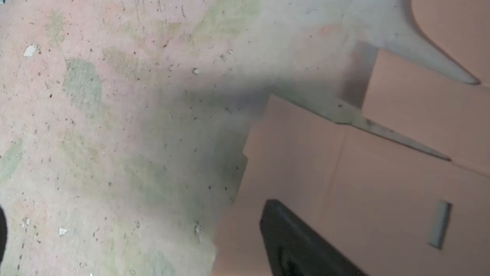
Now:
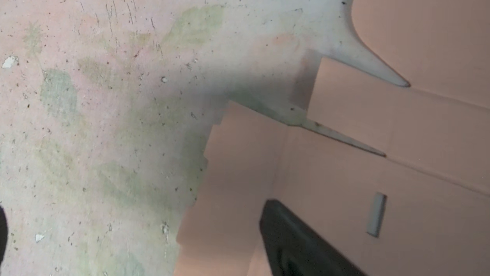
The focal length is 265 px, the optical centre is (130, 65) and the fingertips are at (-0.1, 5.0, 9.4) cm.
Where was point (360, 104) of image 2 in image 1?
[422, 102]
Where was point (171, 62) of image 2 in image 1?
[204, 53]
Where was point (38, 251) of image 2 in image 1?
[62, 246]
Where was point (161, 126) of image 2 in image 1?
[192, 120]
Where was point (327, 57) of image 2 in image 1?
[384, 51]
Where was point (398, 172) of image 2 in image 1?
[466, 179]
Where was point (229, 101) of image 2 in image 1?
[270, 95]
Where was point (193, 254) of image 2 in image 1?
[230, 257]
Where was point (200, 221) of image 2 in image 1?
[237, 222]
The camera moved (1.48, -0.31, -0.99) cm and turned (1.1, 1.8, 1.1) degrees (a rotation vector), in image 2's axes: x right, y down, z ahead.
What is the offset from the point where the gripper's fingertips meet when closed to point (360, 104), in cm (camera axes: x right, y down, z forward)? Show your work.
In image 1: (422, 102)
Lens distortion: small
With the camera's turn undone = (422, 102) rotated by (-1.1, -1.8, -1.1) degrees = (406, 101)
Disparity in x = 406 - 360 = 46 px
Pixels from centre = 406 - 130 = 276 px
Depth = (focal length * move right - pixels from centre * move ahead) / disparity = (265 * 1.48 - 276 * (-0.99)) / 46 = (392.2 - (-273.24)) / 46 = 665.44 / 46 = 14.5 cm
Right of the camera = (x - centre x) * depth / focal length = (360 - 130) * 14.5 / 265 = 12.6 cm
Down from the camera = (y - centre y) * depth / focal length = (104 - 65) * 14.5 / 265 = 2.1 cm
From the fingertips = (right, down, depth) - fingertips = (12.6, 2.1, 14.5) - (-0.1, 5.0, 9.4) = (12.7, -2.9, 5.1) cm
Is that point where the fingertips would close? no
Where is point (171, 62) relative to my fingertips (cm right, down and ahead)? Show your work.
In image 1: (204, 53)
Lens distortion: small
With the camera's turn undone = (204, 53) rotated by (-1.1, -1.8, -1.1) degrees = (195, 57)
Disparity in x = 195 - 171 = 24 px
Pixels from centre = 195 - 130 = 65 px
Depth = (focal length * move right - pixels from centre * move ahead) / disparity = (265 * 1.48 - 65 * (-0.99)) / 24 = (392.2 - (-64.35)) / 24 = 456.55 / 24 = 19.0 cm
Right of the camera = (x - centre x) * depth / focal length = (171 - 130) * 19.0 / 265 = 2.9 cm
Down from the camera = (y - centre y) * depth / focal length = (62 - 65) * 19.0 / 265 = -0.2 cm
From the fingertips = (right, down, depth) - fingertips = (2.9, -0.2, 19.0) - (-0.1, 5.0, 9.4) = (3.0, -5.2, 9.6) cm
Is that point where the fingertips would close? no
